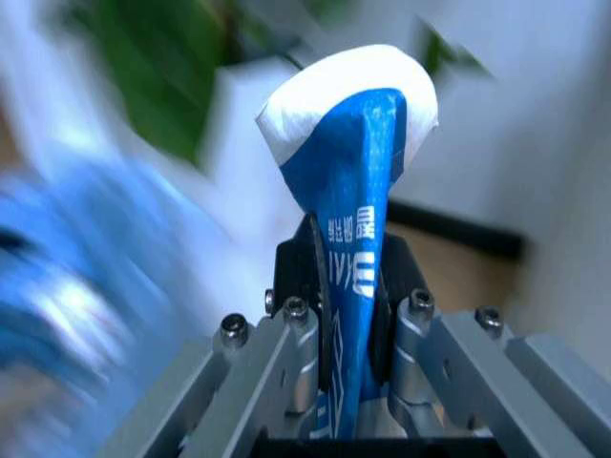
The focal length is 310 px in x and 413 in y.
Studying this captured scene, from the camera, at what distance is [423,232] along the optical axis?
0.87m

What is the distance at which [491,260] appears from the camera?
2.549 feet

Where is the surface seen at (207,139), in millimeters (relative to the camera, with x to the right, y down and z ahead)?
(-111, -82, 361)

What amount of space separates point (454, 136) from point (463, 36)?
0.17 metres

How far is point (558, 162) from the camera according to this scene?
2.158 ft

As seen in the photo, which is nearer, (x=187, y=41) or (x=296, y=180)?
(x=296, y=180)

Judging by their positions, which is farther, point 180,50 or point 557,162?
point 557,162

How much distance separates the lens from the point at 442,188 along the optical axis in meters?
0.80

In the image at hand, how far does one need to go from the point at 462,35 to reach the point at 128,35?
0.65 m

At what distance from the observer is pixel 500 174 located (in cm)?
72.1

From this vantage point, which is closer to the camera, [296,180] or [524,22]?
[296,180]

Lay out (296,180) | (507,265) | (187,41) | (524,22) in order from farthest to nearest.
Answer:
1. (507,265)
2. (524,22)
3. (187,41)
4. (296,180)

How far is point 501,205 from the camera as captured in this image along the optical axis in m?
0.74

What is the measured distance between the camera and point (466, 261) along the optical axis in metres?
0.78

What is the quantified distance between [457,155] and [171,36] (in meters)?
0.68

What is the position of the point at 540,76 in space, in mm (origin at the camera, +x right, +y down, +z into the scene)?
(486, -238, 619)

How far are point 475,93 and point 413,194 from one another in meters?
0.24

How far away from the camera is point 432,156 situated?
2.574 ft

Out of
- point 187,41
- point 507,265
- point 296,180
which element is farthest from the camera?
point 507,265

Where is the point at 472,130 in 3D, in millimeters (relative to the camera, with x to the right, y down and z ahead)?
(400, -181, 720)

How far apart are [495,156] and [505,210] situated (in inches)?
4.20

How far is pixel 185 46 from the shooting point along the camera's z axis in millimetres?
307

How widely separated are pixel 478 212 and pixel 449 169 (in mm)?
112
